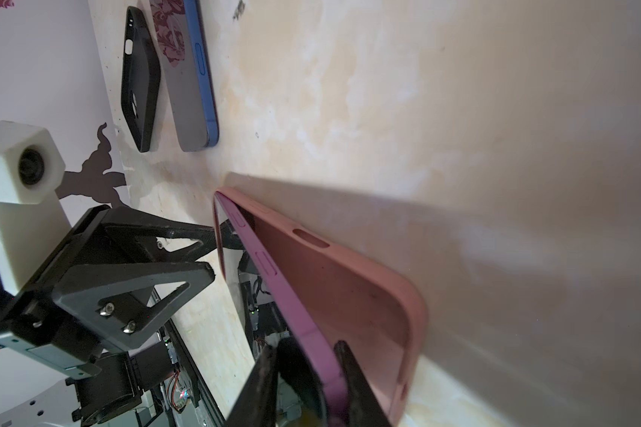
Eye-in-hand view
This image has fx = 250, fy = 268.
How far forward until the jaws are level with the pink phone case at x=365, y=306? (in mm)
9 millimeters
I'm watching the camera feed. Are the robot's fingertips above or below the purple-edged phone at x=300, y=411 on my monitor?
above
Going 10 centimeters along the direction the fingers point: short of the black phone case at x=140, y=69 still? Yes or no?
yes
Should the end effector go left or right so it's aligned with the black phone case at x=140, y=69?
left
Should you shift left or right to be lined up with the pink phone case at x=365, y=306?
right
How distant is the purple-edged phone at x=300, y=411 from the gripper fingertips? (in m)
0.020 meters
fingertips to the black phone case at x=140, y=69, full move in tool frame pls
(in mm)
175 millimeters to the left; 94 millimeters up; 253 millimeters forward
